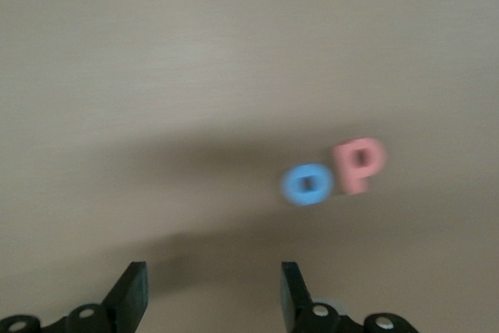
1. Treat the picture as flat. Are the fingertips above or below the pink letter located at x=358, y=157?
Below.
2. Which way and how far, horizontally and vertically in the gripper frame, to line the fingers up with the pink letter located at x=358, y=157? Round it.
9cm right; 5cm up.
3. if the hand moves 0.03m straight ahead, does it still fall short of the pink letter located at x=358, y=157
Yes.
